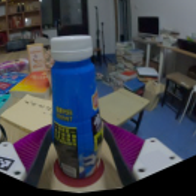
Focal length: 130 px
From the look of it, the point at (38, 99) is 0.4 m from the camera.
For the point at (141, 56) versus the point at (86, 83), the deeper object is the point at (141, 56).
Relative to the camera, the point at (65, 2) sits at a depth of 2.6 m.
